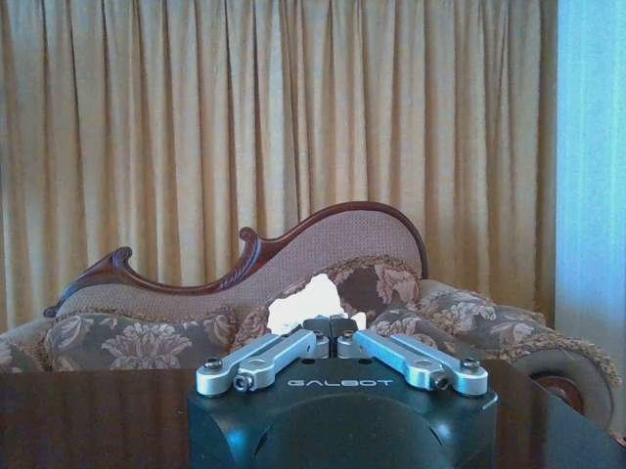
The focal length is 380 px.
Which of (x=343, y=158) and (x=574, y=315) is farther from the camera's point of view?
(x=343, y=158)

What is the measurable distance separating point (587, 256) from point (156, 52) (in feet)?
8.010

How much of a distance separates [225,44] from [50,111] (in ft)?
3.476

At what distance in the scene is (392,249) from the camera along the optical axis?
1.667 m

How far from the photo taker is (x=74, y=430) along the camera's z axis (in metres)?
0.394

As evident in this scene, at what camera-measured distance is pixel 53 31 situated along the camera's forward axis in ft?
6.954

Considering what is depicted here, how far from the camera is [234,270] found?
67.84 inches

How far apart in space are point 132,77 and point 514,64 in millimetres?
2250

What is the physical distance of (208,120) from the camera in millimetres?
2185

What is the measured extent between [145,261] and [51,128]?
916mm

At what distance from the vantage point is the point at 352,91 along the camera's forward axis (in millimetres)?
2241

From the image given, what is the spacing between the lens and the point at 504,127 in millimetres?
2302

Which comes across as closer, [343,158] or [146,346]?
[146,346]

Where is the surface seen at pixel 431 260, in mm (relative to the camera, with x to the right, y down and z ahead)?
(738, 142, 2294)

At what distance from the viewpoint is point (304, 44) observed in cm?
220.5

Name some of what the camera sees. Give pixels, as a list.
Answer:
- crumpled white paper scrap (298,308)

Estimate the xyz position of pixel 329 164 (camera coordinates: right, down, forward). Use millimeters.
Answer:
(121, -428, 2276)

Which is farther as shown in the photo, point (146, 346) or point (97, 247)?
point (97, 247)
